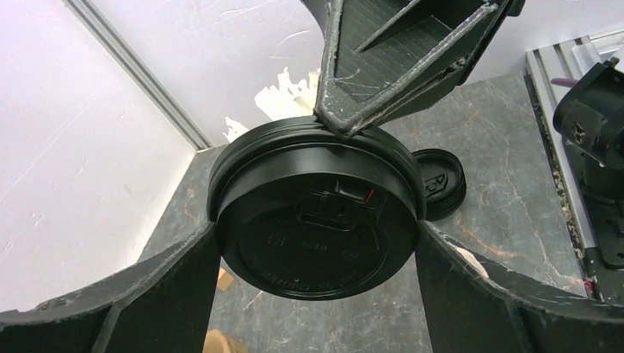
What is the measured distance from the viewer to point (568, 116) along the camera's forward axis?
347 mm

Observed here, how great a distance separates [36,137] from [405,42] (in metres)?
0.687

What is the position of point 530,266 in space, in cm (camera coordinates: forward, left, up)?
(39.2, -23.5, -9.6)

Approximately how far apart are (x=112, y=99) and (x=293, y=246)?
29.64 inches

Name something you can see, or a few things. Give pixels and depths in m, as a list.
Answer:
- lid (318, 222): 0.134 m

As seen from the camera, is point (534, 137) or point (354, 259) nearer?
point (354, 259)

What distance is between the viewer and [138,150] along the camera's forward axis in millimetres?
792

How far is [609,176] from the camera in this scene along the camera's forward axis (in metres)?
0.368

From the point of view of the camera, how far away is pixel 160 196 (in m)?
0.817

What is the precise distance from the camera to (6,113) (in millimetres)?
596

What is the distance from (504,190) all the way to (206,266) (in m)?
0.443

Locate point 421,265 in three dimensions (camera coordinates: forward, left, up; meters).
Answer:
(0.135, -0.040, -0.032)

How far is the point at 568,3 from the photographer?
1.837 feet

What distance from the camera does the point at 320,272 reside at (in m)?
0.152

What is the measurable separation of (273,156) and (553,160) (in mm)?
466

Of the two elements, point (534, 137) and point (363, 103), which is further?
point (534, 137)

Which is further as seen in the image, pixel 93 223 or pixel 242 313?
pixel 93 223

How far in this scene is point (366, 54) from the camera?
0.458 ft
